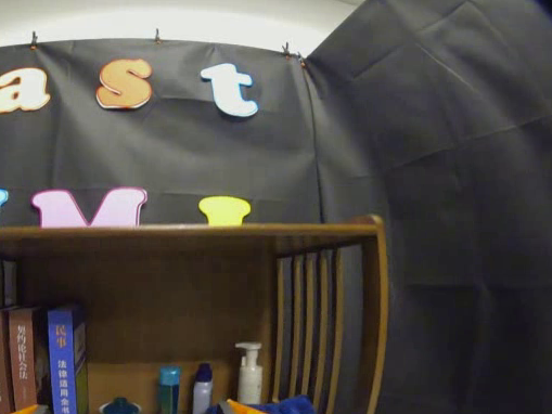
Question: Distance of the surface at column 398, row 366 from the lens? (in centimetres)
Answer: About 91.8 cm from the camera.

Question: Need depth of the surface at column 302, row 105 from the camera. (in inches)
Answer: Looks like 56.0 in.

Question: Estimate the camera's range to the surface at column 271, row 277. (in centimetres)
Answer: Somewhere near 73.9 cm.

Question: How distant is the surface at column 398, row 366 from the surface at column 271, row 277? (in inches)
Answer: The distance is about 21.9 in.

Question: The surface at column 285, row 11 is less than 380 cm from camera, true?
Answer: yes

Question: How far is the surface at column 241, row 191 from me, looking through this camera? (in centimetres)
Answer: The depth is 117.8 cm.

